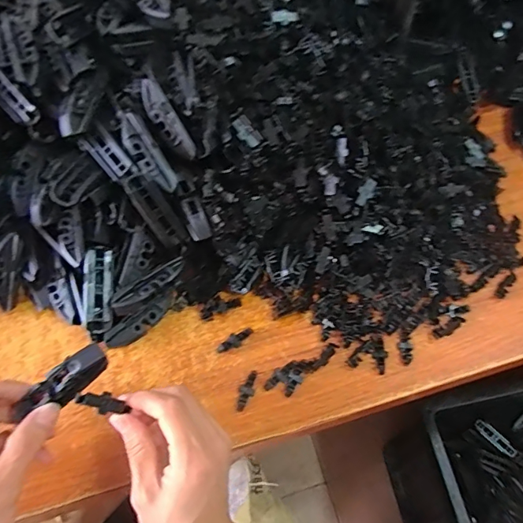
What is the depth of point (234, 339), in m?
0.41
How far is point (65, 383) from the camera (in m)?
0.29
